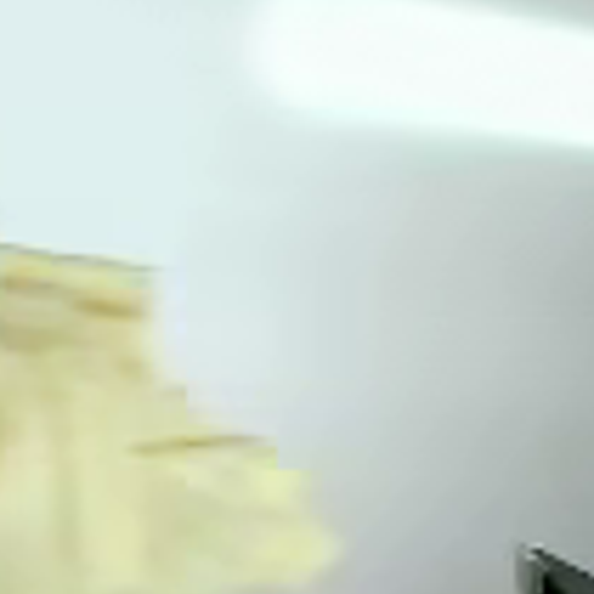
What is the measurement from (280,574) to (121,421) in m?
0.060

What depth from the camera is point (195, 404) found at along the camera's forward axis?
13.90 inches

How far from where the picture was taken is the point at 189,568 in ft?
1.167

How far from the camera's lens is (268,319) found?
0.355 meters

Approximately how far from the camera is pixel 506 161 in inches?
14.38

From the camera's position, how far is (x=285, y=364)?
357 mm

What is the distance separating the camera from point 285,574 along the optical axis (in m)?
0.361

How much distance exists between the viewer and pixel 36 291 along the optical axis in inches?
13.40

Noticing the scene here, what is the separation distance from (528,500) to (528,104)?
0.349ft

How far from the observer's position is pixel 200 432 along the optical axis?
0.354 metres

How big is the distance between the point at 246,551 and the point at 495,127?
0.130m

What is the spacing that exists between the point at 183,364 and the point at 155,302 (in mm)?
18

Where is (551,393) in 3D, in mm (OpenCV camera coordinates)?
(69, 26, 371)

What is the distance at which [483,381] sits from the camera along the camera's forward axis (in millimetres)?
367

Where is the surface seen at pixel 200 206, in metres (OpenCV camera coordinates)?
(-0.025, -0.023, 0.351)

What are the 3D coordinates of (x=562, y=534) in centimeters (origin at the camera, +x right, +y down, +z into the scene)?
(7.3, 6.6, 37.4)

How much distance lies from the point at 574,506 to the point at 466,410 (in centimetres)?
4.2

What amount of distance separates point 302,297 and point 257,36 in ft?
0.221
